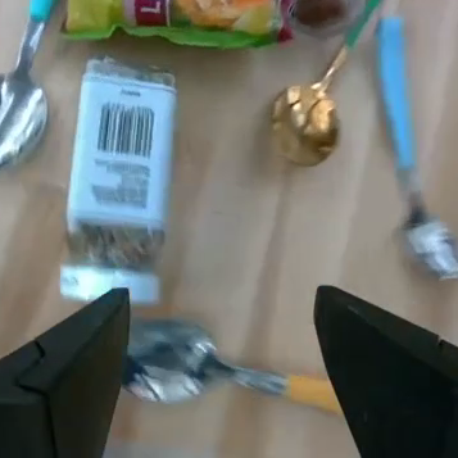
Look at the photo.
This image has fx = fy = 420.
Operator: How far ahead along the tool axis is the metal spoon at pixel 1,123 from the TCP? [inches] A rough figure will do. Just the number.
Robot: 4
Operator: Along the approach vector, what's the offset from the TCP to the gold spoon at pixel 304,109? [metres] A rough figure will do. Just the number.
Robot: 0.13
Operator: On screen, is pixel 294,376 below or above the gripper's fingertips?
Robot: below
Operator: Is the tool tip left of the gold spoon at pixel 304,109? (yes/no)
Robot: yes
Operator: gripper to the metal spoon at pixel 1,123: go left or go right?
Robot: left
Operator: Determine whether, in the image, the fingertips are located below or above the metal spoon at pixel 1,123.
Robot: below
